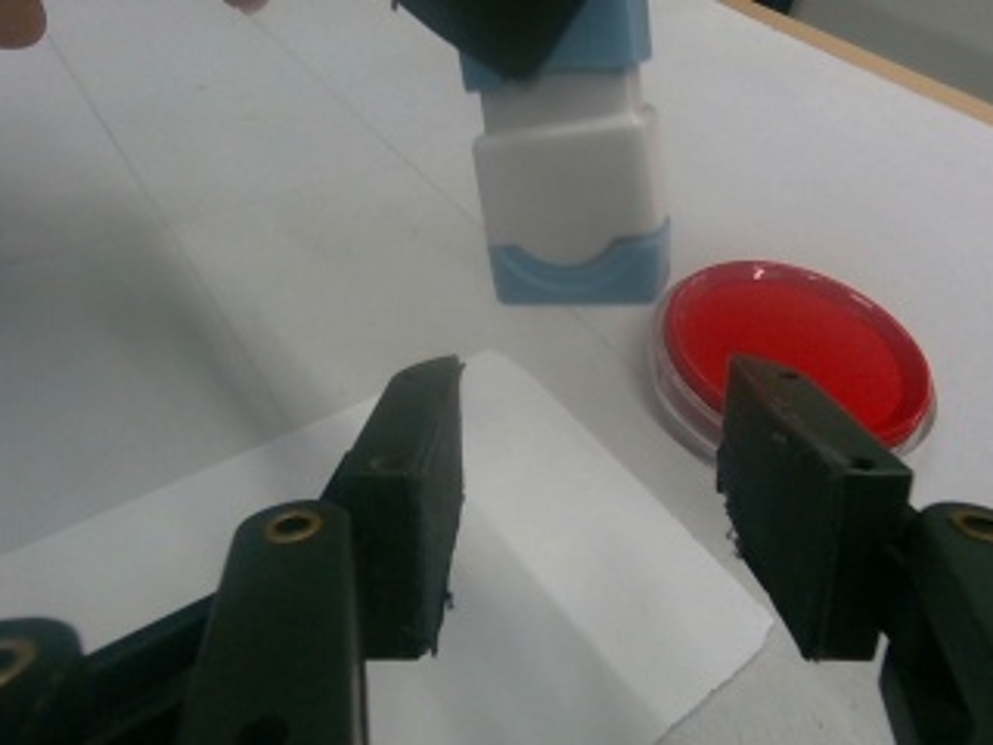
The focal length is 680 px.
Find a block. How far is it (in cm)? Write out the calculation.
Location: (569, 166)
Edge pixels: (556, 44), (581, 301)
Size in the image = sqrt((581 - 556)^2 + (301 - 44)^2) = 258 px
Real size: about 3.3 cm
Distance from the camera = focal length * real size / size in the image = 680 * 3.3 / 258 = 8.7 cm
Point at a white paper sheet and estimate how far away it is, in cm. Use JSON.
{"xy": [560, 572], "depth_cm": 14.9}
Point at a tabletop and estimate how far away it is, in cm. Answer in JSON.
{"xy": [110, 311], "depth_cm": 19.1}
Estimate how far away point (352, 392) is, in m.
0.18
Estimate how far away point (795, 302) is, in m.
0.21
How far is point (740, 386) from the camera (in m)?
0.09
